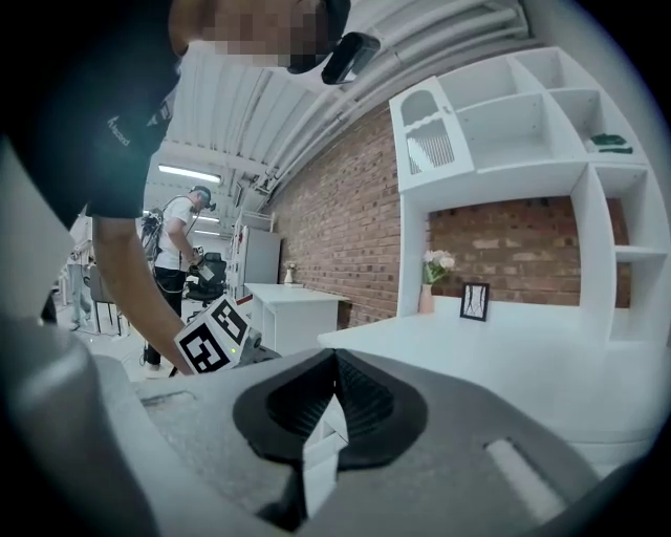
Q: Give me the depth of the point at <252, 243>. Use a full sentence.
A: Looking through the camera, the point at <252, 243> is about 2.22 m away.
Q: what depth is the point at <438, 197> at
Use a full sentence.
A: Judging by eye, the point at <438, 197> is 0.60 m from the camera.
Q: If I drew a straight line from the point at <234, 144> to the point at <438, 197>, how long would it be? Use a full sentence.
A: Measured in 3D, the distance from the point at <234, 144> to the point at <438, 197> is 3.28 m.
